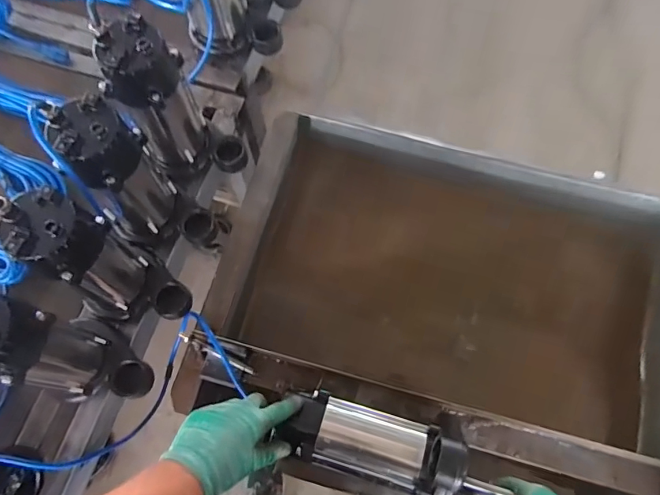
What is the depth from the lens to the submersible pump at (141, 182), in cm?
62.3
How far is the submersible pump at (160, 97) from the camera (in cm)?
67.1
